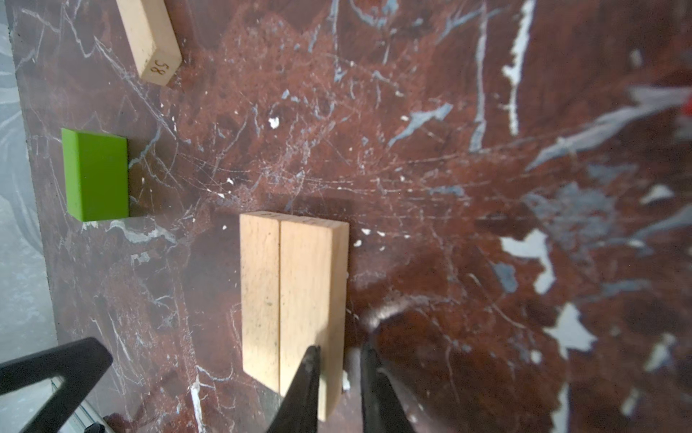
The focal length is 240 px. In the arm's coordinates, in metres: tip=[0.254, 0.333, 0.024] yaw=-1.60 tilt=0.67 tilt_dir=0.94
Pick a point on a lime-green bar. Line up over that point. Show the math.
Lime-green bar: pixel (94, 152)
Spot straight below the gripper: (338, 353)
Error right in the picture ≈ -0.197 m
Error up in the picture ≈ 0.086 m
Picture right, in the arm's axes = (cos(yaw), sin(yaw)) = (cos(-1.60), sin(-1.60)) = (-0.029, -1.000)
Picture up, in the arm's axes = (-sin(yaw), cos(yaw)) = (1.000, -0.029)
Move = error right × picture right + error up × picture up = -0.197 × (-0.029, -1.000) + 0.086 × (1.000, -0.029) = (0.092, 0.195) m
New position = tip + move = (0.254, 0.333) + (0.092, 0.195) = (0.346, 0.528) m
Distance to move = √(0.092² + 0.195²) = 0.216 m
Lined up already (within 0.02 m)? 0.216 ≥ 0.02, so no
